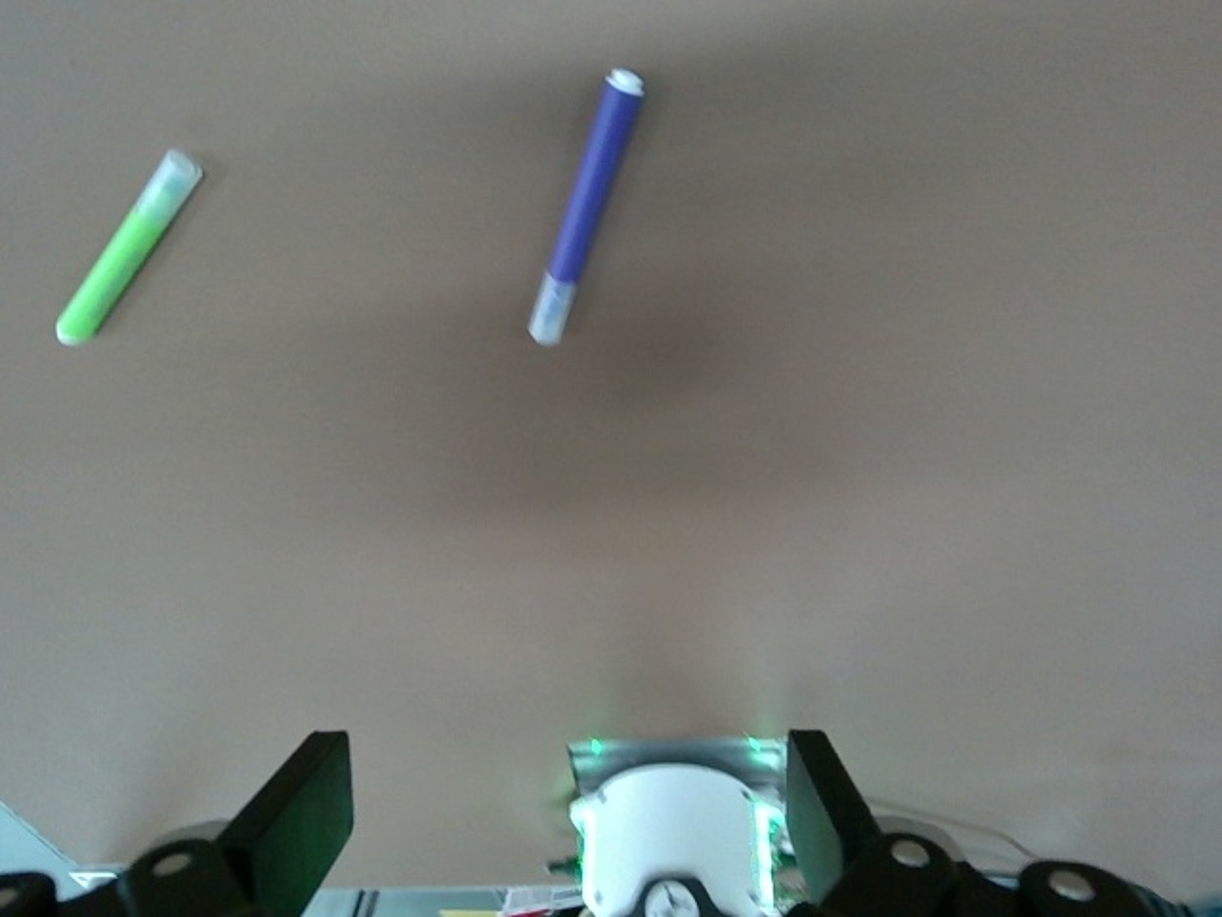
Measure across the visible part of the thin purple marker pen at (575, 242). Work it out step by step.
True span ~ 13.7 cm
Opposite edges: (543, 344), (630, 71)
Apparent span = sqrt((630 - 543)**2 + (344 - 71)**2) = 287 px
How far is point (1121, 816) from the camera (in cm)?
64.9
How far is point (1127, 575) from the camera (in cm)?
47.9
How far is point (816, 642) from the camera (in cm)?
52.8
